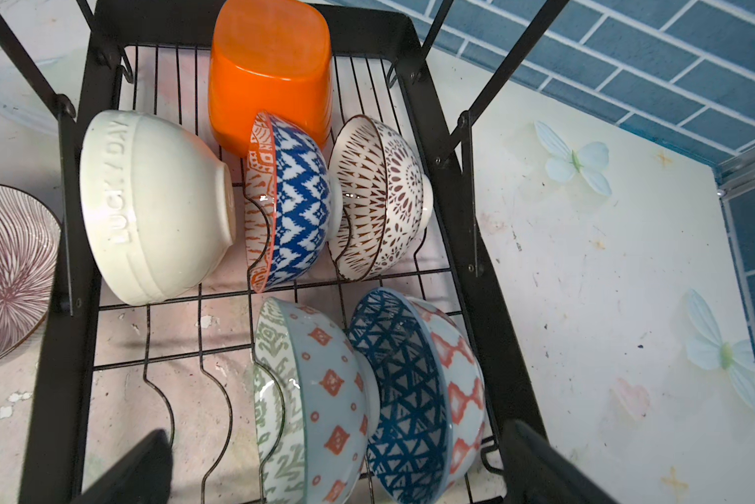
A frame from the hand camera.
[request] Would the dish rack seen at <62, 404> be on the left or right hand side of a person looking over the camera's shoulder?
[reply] Left
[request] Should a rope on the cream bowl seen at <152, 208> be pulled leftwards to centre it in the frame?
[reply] No
